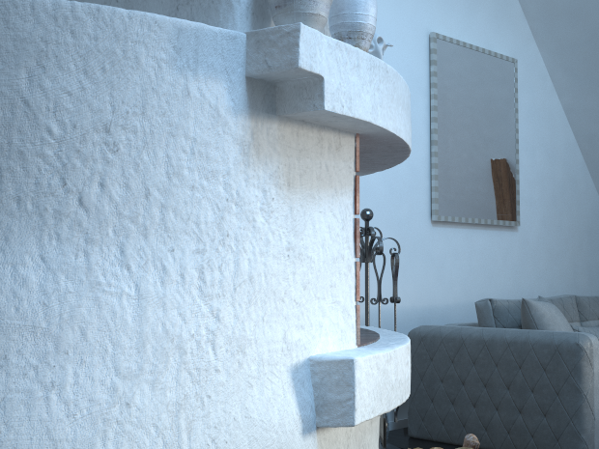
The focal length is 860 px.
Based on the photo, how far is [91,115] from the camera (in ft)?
7.20

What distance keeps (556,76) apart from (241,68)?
175 inches

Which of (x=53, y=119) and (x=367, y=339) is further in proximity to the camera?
(x=367, y=339)

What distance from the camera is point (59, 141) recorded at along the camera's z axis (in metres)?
2.16

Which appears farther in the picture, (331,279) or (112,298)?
(331,279)

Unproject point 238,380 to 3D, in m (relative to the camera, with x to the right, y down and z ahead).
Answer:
(-0.16, 0.42, 2.34)

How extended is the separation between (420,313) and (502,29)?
2166 mm

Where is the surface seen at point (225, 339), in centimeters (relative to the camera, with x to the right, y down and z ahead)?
(-20, 31, 233)

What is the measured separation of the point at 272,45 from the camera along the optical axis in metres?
2.40

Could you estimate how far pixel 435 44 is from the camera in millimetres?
5316

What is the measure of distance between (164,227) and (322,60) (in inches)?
25.8

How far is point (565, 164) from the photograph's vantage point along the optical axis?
21.1 feet

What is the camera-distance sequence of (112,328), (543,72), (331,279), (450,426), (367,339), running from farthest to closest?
(543,72) → (450,426) → (367,339) → (331,279) → (112,328)

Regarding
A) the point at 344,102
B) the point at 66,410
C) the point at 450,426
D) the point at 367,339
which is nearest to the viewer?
the point at 66,410

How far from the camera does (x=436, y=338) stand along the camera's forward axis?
4.57 meters

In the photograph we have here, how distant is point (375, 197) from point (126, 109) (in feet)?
9.30

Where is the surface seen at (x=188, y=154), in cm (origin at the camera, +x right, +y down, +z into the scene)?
(-30, -19, 233)

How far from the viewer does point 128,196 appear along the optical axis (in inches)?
87.7

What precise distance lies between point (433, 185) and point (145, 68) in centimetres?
324

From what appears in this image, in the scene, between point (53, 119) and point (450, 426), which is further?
point (450, 426)

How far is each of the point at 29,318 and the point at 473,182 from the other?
396 centimetres

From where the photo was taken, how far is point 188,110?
233 centimetres

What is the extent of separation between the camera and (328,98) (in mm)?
2460
